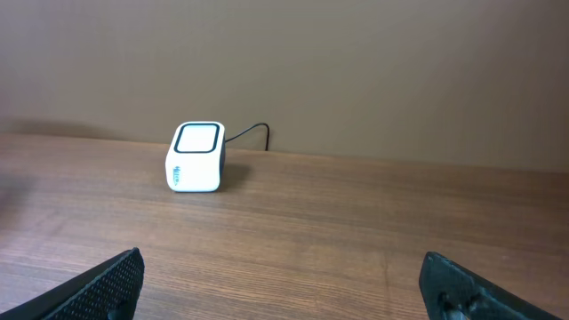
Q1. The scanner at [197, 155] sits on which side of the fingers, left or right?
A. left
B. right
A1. A

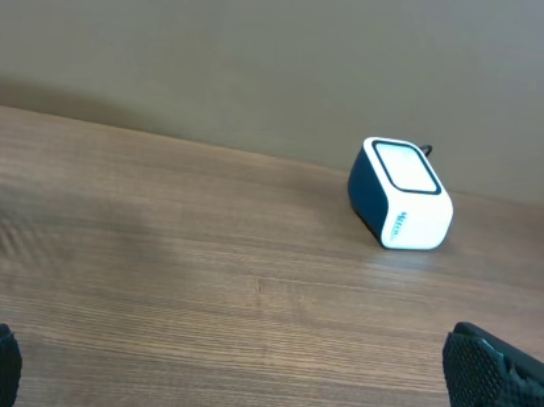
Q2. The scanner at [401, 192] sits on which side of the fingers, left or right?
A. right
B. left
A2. A

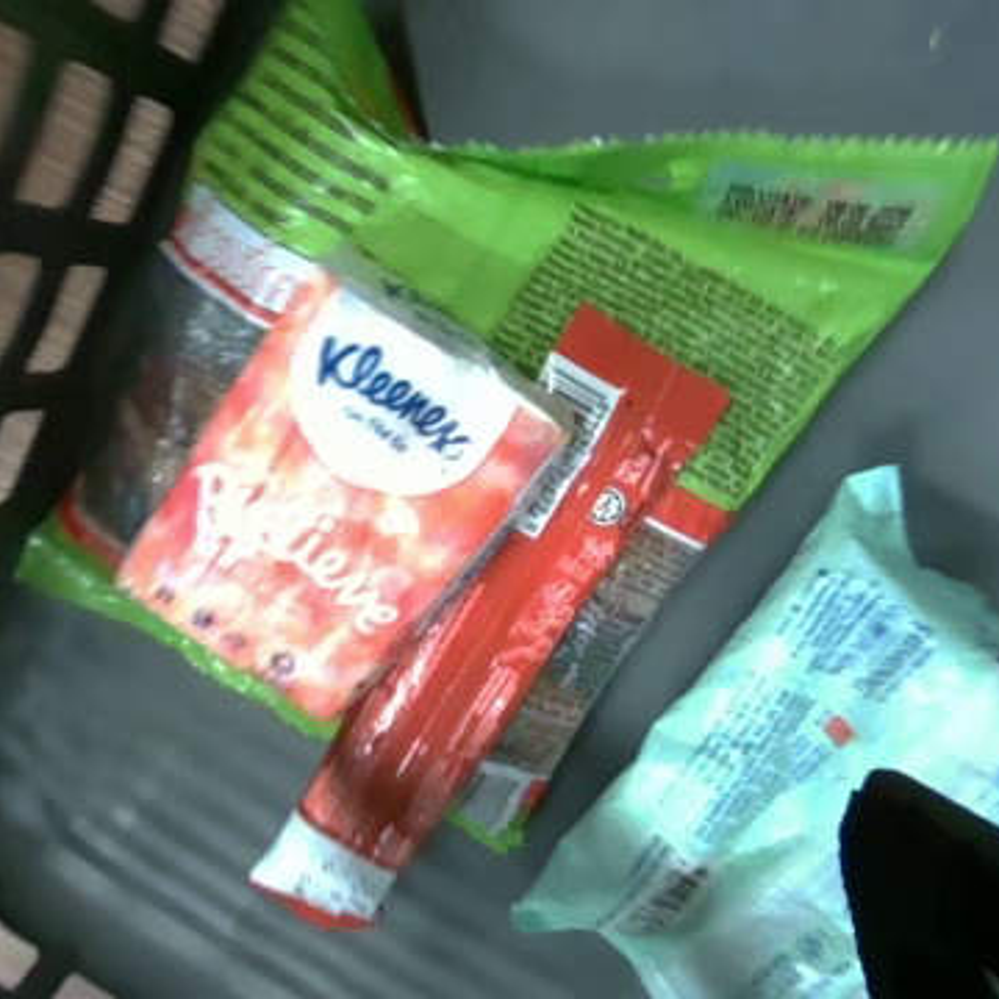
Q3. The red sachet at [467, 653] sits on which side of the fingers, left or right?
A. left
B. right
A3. B

